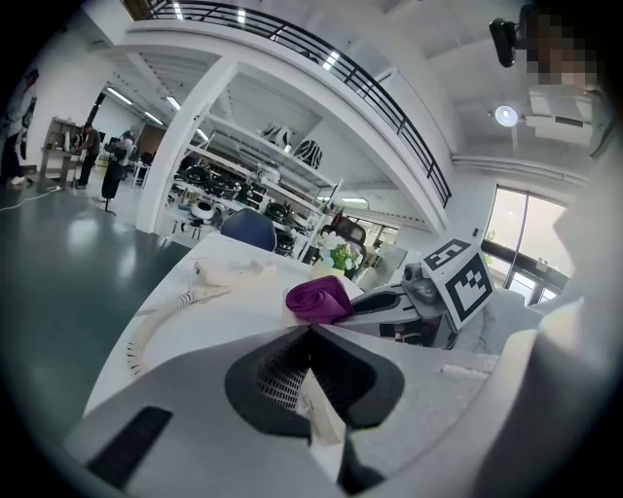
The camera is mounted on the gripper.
Prompt: farther from camera: point x=384, y=323 or point x=316, y=146?
Response: point x=316, y=146

Prompt: Which one's further back, point x=309, y=164 or point x=418, y=130?
Response: point x=418, y=130

Prompt: How far off is point x=310, y=177 from whoever took this picture in m? Number only.
Response: 2.03

Prompt: Out of point x=412, y=138 and point x=361, y=193, which is closer in?
Response: point x=412, y=138

